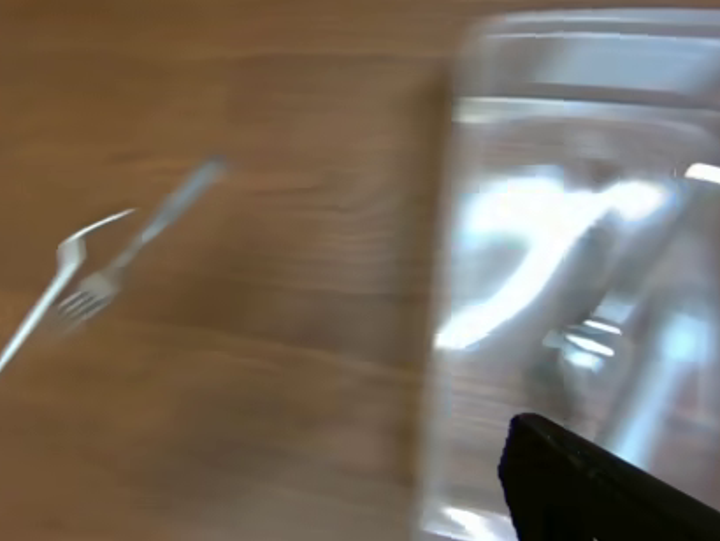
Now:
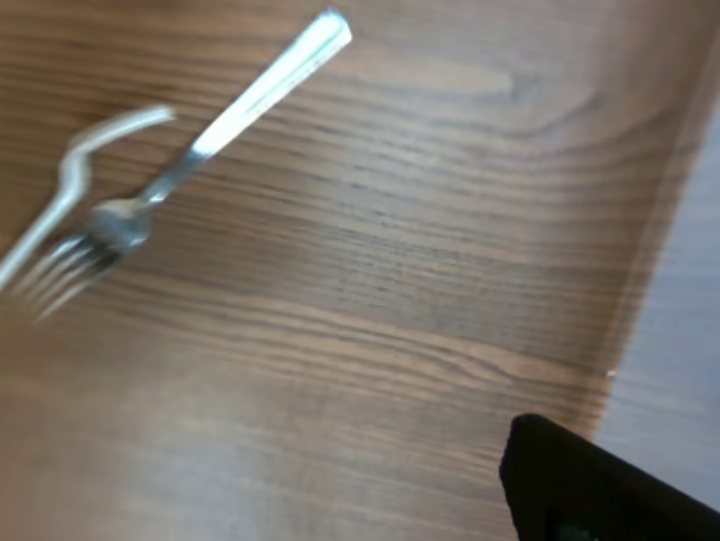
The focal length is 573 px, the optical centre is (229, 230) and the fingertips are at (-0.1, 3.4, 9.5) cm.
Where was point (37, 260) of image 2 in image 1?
[53, 310]
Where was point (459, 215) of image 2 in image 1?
[308, 264]
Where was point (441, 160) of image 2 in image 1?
[291, 230]
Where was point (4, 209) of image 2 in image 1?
[36, 279]
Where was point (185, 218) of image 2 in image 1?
[139, 279]
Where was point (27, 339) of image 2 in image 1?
[47, 363]
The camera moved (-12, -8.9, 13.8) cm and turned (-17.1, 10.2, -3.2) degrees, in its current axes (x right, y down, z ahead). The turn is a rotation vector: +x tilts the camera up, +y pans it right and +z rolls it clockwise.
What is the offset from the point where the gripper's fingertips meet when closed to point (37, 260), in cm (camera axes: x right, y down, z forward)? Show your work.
Match in image 1: (53, 310)
Lens distortion: small
Without the rotation = (53, 310) rotated by (17.1, -10.2, 3.2) degrees = (-68, 123)
Shift in y = 123 − 260 = -137 px
Pixels from centre = 123 − 230 = -107 px
Depth = (focal length × move down − pixels from centre × move ahead) ÷ shift = (573 × (-8.9) − (-107) × 13.8) ÷ (-137) = (-5099.7 − (-1476.6)) ÷ (-137) = -3623.1 ÷ (-137) = 26.4 cm
Right of the camera = (x − centre x) × depth ÷ focal length = (37 − 229) × 26.4 ÷ 573 = -8.8 cm
Down from the camera = (y − centre y) × depth ÷ focal length = (260 − 230) × 26.4 ÷ 573 = 1.4 cm
Offset = (right, down, depth) − fingertips = (-8.8, 1.4, 26.4) − (-0.1, 3.4, 9.5) = (-8.7, -2.0, 16.9) cm
Between the fingers? no
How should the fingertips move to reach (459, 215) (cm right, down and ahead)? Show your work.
Match in image 1: (308, 264)
Lens distortion: small
Without the rotation = (308, 264) rotated by (17.1, -10.2, 3.2) degrees = (208, 92)
Shift in x = 208 − 459 = -251 px
Pixels from centre = 208 − 229 = -21 px
Depth = (focal length × move right − pixels from centre × move ahead) ÷ shift = (573 × (-12) − (-21) × 13.8) ÷ (-251) = (-6876 − (-289.8)) ÷ (-251) = -6586.2 ÷ (-251) = 26.2 cm
Right of the camera = (x − centre x) × depth ÷ focal length = (459 − 229) × 26.2 ÷ 573 = 10.5 cm
Down from the camera = (y − centre y) × depth ÷ focal length = (215 − 230) × 26.2 ÷ 573 = -0.7 cm
Offset = (right, down, depth) − fingertips = (10.5, -0.7, 26.2) − (-0.1, 3.4, 9.5) = (10.6, -4.1, 16.7) cm
Between the fingers? no
